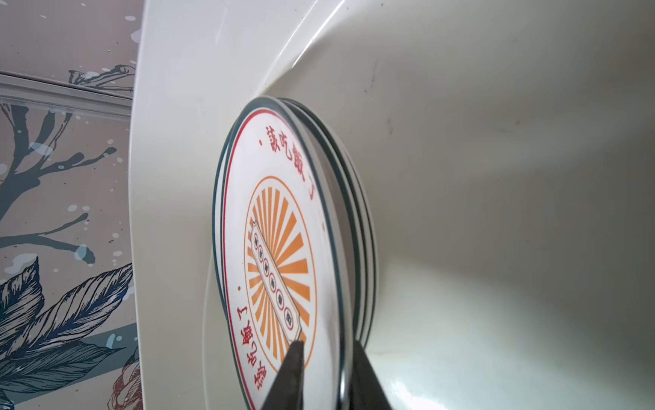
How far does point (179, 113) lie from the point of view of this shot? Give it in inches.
Depth: 7.8 inches.
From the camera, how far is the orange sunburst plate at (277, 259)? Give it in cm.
Depth: 15.4 centimeters.
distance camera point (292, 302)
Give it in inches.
Its depth is about 5.6 inches.
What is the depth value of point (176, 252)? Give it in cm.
Roughly 23.2 centimeters.
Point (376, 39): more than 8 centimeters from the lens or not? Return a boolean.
true
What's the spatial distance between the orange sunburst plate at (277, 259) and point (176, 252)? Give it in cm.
It comes to 13.4 centimeters.
